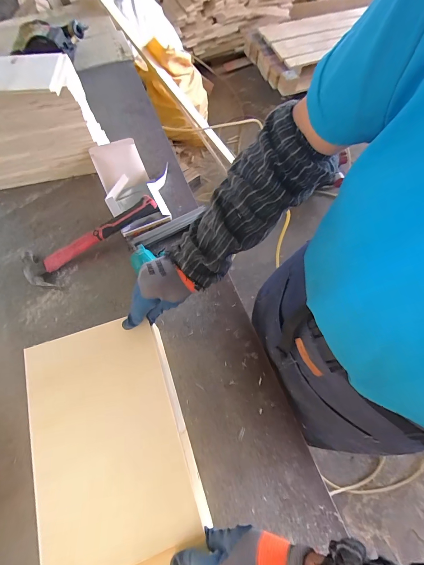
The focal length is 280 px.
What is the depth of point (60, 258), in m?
0.62
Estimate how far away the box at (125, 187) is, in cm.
71.8
